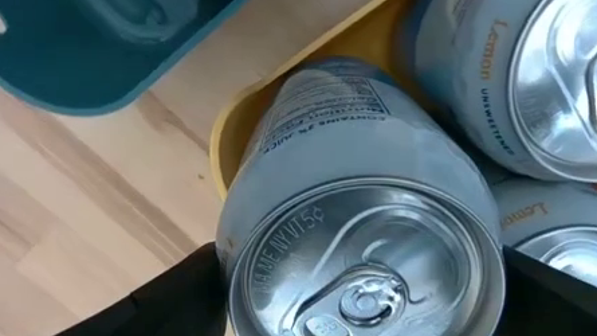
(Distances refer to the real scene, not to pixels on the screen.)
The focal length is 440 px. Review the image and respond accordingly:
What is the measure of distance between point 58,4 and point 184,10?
54 mm

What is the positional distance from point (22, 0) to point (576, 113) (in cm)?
20.3

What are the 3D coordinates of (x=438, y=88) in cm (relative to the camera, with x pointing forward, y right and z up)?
(14.6, 4.7, 2.7)

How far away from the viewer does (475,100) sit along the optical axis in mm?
116

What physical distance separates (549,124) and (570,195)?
0.084 feet

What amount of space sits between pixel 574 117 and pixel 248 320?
0.296ft

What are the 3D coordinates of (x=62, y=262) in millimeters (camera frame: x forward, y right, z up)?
(262, -141, -57)

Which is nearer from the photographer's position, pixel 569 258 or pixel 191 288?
pixel 191 288

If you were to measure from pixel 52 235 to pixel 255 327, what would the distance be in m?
0.216

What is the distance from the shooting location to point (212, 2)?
0.684 ft

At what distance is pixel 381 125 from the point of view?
87mm

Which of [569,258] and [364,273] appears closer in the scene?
[364,273]

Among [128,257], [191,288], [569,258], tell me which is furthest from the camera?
[128,257]

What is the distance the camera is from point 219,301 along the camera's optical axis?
87 millimetres

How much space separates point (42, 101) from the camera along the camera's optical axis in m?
0.150

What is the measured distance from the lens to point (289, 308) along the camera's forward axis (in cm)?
8.5

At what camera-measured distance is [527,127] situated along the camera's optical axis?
4.20 inches

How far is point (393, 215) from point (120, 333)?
0.157ft

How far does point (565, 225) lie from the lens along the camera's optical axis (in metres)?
0.114

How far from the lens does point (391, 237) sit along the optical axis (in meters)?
0.080

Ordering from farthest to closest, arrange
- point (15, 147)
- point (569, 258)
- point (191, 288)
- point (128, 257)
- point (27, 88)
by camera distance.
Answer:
point (128, 257) > point (15, 147) > point (27, 88) > point (569, 258) > point (191, 288)

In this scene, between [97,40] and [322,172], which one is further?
[97,40]

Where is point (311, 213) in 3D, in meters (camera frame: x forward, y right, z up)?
(0.078, 0.002, -0.008)
